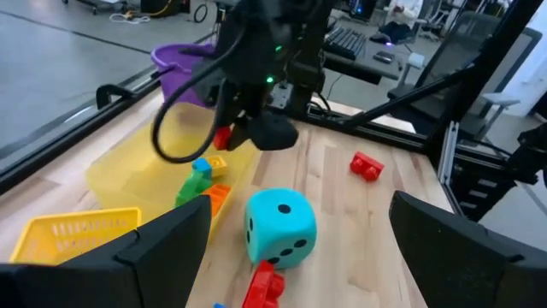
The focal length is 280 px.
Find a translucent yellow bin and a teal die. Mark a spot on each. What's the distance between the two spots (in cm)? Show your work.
Translucent yellow bin: pixel (60, 236), depth ≈ 31.8 cm
Teal die: pixel (279, 217), depth ≈ 34.4 cm
Difference in the image plane ≈ 25.6 cm
Depth difference = 34.4 − 31.8 = 2.6 cm
Straight-line distance = √(difference in the image plane² + depth difference²) = √(25.6² + 2.6²) = 25.7 cm
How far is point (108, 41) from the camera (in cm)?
323.2
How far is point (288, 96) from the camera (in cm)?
76.6
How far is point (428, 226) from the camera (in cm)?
8.3
